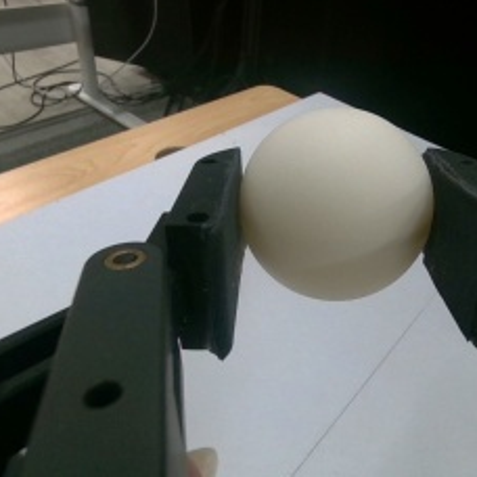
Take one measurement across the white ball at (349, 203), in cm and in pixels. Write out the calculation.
Real span ≈ 4.4 cm
Edge pixels: (241, 203), (432, 203)
Span in the image = 432 - 241 = 191 px
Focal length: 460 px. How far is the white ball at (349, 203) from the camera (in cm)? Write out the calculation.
Depth = focal length * real span / span in the image = 460 * 4.4 / 191 = 10.6 cm
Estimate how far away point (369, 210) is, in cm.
10.0
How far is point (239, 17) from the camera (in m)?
1.677
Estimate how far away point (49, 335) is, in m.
0.075
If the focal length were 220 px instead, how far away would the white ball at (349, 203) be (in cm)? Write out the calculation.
Depth = focal length * real span / span in the image = 220 * 4.4 / 191 = 5.1 cm
